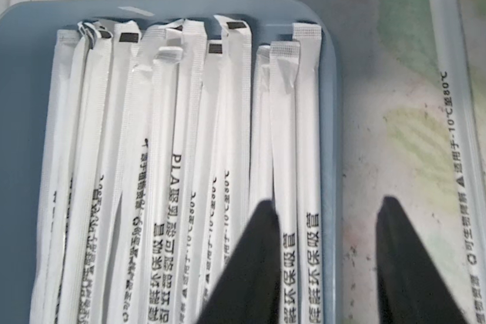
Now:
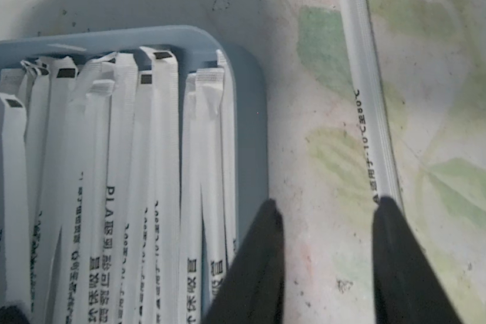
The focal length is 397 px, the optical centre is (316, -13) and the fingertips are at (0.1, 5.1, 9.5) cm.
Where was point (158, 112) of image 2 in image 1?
[229, 83]
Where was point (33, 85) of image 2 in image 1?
[92, 48]
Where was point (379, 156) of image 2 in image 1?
[464, 138]
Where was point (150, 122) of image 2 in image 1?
[219, 92]
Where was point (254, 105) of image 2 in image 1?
[331, 81]
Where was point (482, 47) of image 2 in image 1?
out of view
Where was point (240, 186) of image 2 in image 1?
[324, 161]
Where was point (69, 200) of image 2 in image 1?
[131, 165]
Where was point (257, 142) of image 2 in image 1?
[333, 118]
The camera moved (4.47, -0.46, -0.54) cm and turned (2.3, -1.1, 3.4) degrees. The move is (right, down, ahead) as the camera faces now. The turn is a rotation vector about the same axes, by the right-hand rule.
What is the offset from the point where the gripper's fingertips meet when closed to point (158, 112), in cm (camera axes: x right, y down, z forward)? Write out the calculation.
Same point in image 1: (229, 83)
Lens distortion: small
Without the rotation = (229, 83) rotated by (-2.3, 1.1, -3.4) degrees = (242, 104)
Shift in x = 242 - 158 = 84 px
Pixels from centre = 242 - 316 = -74 px
Depth = (focal length · move right - pixels from centre · move ahead) / shift = (397 · 4.47 - (-74) · (-0.54)) / 84 = (1774.59 - 39.96) / 84 = 1734.63 / 84 = 20.7 cm
Right of the camera ≈ -8.2 cm
Down from the camera ≈ 6.1 cm
Offset = (right, down, depth) - fingertips = (-8.2, 6.1, 20.7) - (0.1, 5.1, 9.5) = (-8.3, 1.0, 11.2) cm
Would the fingertips close on that exact spot? no
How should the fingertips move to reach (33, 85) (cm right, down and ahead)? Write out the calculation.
Same point in image 1: (92, 48)
Lens distortion: small
Without the rotation = (92, 48) rotated by (-2.3, 1.1, -3.4) degrees = (105, 77)
Shift in x = 105 - 33 = 72 px
Pixels from centre = 105 - 316 = -211 px
Depth = (focal length · move right - pixels from centre · move ahead) / shift = (397 · 4.47 - (-211) · (-0.54)) / 72 = (1774.59 - 113.94) / 72 = 1660.65 / 72 = 23.1 cm
Right of the camera ≈ -16.5 cm
Down from the camera ≈ 5.3 cm
Offset = (right, down, depth) - fingertips = (-16.5, 5.3, 23.1) - (0.1, 5.1, 9.5) = (-16.6, 0.2, 13.6) cm
Would the fingertips close on that exact spot? no
